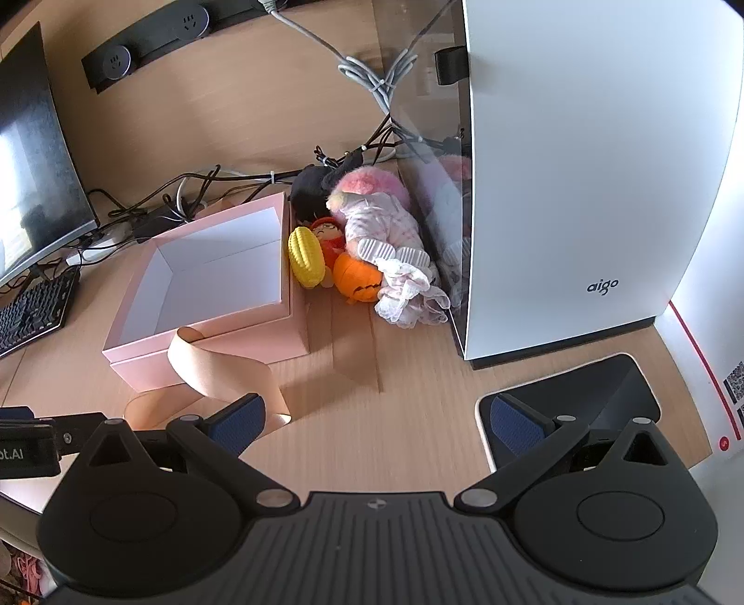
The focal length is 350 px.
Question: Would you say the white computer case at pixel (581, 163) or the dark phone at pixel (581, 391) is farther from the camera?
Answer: dark phone

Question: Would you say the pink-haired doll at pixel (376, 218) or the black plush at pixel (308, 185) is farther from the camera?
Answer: black plush

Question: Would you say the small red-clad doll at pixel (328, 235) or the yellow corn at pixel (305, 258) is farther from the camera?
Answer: small red-clad doll

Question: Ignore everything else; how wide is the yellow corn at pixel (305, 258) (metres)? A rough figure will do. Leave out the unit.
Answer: 0.03

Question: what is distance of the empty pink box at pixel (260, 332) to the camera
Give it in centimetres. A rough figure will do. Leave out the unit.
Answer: 27

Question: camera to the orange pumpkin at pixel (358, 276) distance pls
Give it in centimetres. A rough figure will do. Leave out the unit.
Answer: 30

